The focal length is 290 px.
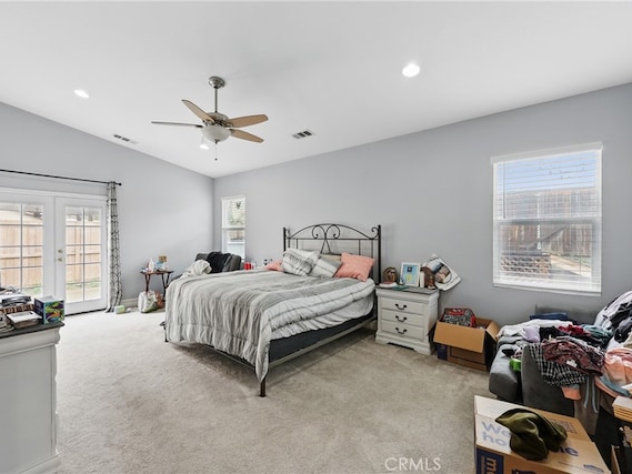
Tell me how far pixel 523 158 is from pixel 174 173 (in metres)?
6.07

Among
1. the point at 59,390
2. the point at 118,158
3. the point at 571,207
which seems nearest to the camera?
the point at 59,390

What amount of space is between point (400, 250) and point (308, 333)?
1.92 meters

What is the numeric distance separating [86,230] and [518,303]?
21.6ft

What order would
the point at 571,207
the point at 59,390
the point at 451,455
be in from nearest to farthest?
the point at 451,455
the point at 59,390
the point at 571,207

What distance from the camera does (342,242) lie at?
4.74 m

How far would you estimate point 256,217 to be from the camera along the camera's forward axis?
599 cm

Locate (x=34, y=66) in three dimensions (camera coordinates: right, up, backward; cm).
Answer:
(-323, 196, -318)

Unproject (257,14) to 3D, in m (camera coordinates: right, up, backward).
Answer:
(-0.46, 1.71, -2.21)

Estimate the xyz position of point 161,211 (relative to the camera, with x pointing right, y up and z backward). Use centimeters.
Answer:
(-325, 54, -594)

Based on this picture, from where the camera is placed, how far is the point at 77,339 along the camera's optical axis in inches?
145

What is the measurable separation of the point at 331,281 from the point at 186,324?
1782mm

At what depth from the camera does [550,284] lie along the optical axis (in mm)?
3144

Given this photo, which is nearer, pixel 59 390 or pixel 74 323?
pixel 59 390

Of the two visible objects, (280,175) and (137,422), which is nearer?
(137,422)

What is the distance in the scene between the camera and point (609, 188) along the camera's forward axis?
2848mm

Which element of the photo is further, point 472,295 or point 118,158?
point 118,158

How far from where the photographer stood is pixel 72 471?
1588 millimetres

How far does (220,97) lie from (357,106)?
5.29 ft

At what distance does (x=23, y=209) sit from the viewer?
4.32m

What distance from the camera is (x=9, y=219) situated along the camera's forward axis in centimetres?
420

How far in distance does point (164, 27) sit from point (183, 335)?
303cm

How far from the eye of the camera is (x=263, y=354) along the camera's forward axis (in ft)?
7.91
